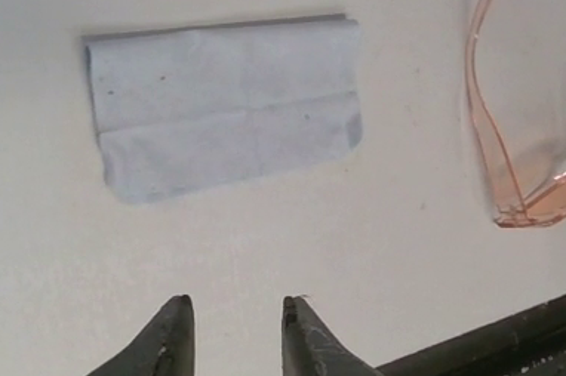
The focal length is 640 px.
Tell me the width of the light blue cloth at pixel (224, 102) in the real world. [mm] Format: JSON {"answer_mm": 70}
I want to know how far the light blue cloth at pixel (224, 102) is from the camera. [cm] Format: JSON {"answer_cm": 29.3}
